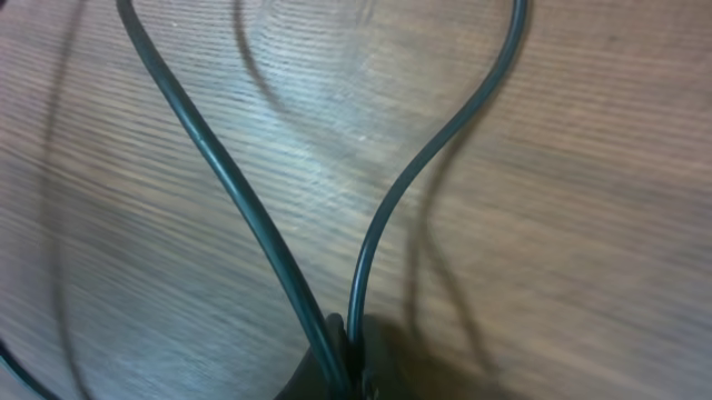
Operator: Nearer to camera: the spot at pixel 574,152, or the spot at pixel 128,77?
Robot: The spot at pixel 574,152
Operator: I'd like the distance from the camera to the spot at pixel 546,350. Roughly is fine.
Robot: 86 mm
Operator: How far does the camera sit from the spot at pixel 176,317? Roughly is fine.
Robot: 119 mm
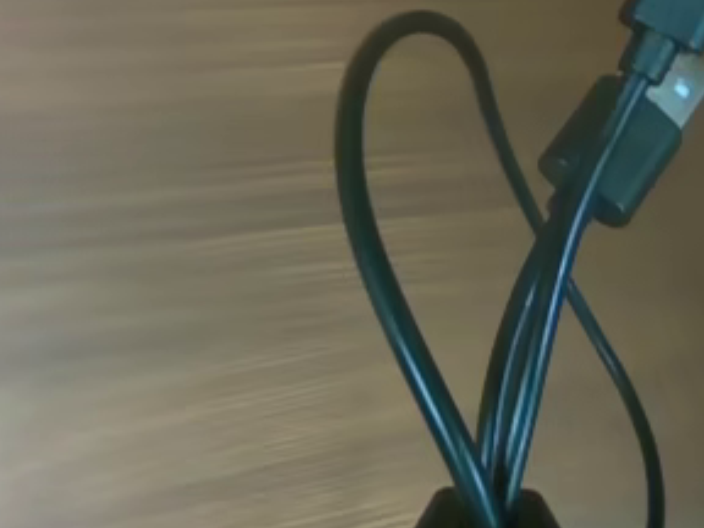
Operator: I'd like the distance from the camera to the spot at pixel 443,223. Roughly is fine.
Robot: 344 mm
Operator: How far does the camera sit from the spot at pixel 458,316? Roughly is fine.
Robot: 335 mm
